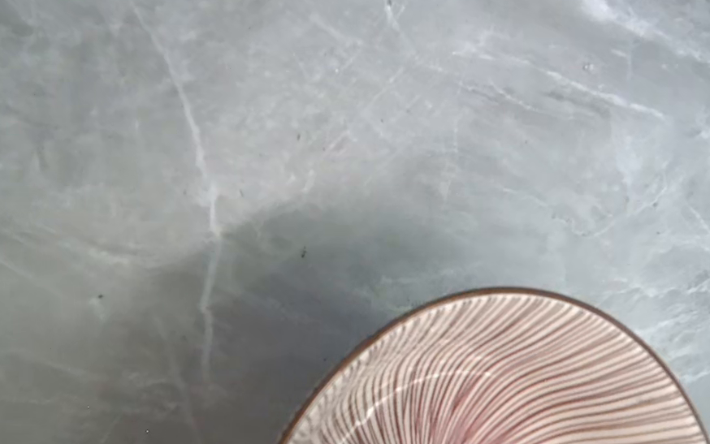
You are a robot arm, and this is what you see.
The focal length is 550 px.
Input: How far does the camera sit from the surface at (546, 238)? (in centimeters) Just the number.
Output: 18.7
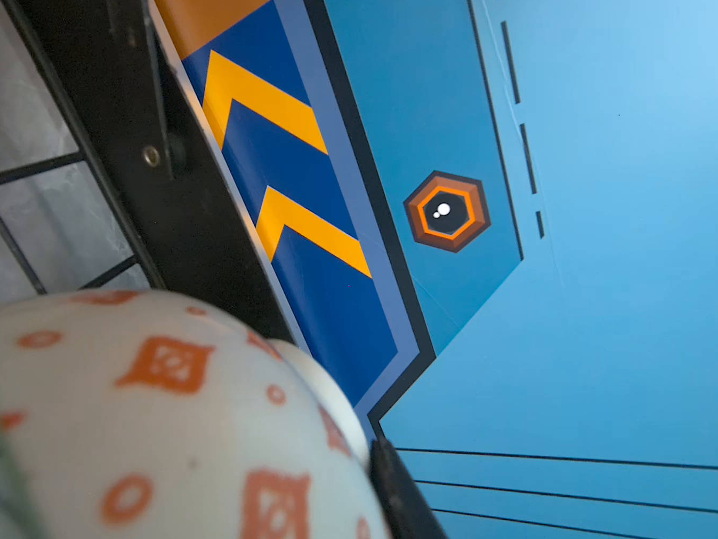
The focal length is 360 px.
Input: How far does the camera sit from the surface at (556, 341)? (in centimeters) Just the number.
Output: 23.8
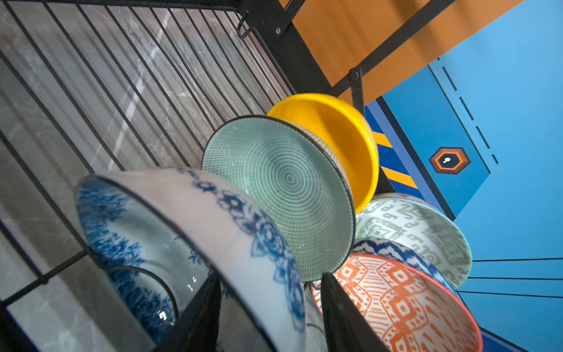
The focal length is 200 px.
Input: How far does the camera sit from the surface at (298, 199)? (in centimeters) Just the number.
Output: 16.7
